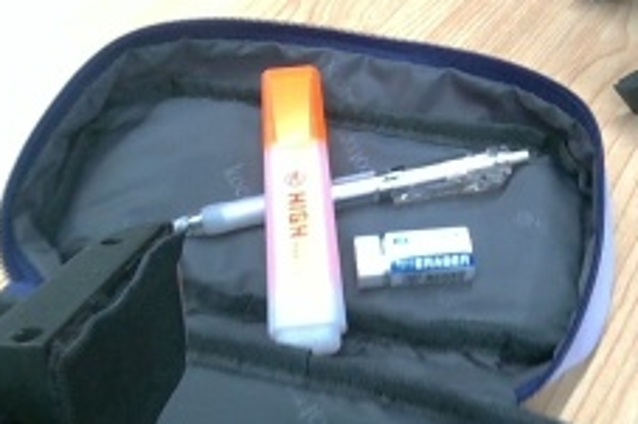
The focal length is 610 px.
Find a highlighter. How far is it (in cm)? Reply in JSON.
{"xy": [307, 307], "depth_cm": 19.4}
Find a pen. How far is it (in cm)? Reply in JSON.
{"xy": [473, 175], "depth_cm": 24.5}
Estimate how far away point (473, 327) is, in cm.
21.9
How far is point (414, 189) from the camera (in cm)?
24.3
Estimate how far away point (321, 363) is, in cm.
18.0
